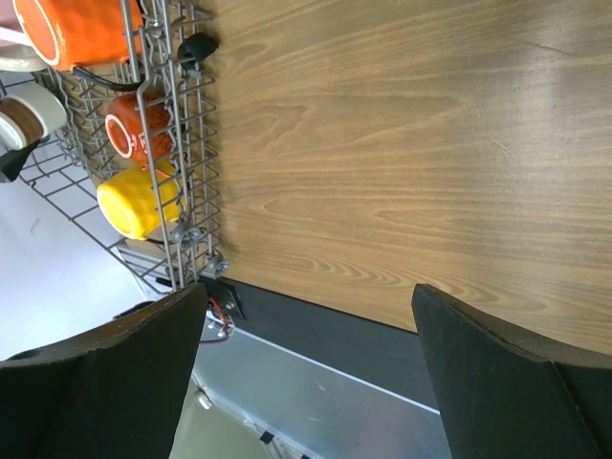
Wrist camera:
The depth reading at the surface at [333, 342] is 517 mm.
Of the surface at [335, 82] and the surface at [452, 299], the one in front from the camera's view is the surface at [452, 299].
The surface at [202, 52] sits 336 mm from the camera.
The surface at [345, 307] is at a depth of 459 mm.
